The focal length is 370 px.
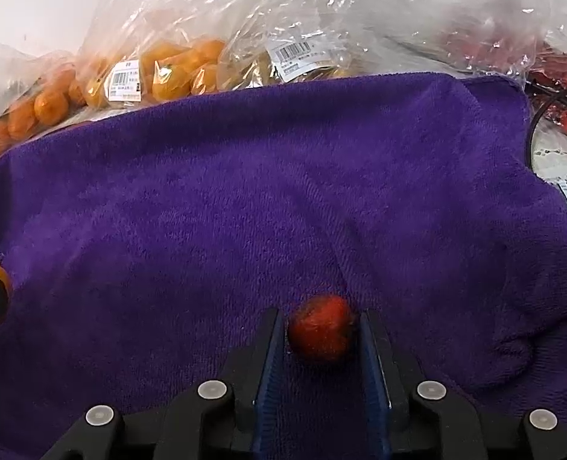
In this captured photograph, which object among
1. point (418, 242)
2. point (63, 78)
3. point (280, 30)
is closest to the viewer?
point (418, 242)

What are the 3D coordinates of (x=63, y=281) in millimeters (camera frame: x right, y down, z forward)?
(-118, 27, 172)

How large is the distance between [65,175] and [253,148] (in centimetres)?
13.6

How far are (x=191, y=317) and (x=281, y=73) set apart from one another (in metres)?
0.173

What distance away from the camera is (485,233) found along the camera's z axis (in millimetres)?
135

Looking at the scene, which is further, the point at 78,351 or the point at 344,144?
the point at 344,144

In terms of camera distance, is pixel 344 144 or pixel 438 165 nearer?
pixel 438 165

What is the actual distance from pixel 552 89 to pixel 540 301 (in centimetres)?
18.0

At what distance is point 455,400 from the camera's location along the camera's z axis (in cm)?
7.1

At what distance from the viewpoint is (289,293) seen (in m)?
0.145

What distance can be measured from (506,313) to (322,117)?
0.469ft

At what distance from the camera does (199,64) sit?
0.902 ft

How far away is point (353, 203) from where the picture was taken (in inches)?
6.72

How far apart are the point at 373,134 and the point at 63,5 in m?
0.393

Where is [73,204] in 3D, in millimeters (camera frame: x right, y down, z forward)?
(-138, -16, 216)

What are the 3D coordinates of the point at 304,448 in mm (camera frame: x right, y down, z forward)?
(5, 70, 105)

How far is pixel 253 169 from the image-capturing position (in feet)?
0.661

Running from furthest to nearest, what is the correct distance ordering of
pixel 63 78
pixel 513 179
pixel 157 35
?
pixel 63 78, pixel 157 35, pixel 513 179

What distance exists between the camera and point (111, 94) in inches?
11.80

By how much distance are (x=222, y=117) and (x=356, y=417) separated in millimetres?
175

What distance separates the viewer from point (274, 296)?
0.479ft

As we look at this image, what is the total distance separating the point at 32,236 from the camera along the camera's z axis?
203mm

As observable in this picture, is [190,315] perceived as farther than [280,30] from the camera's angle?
No
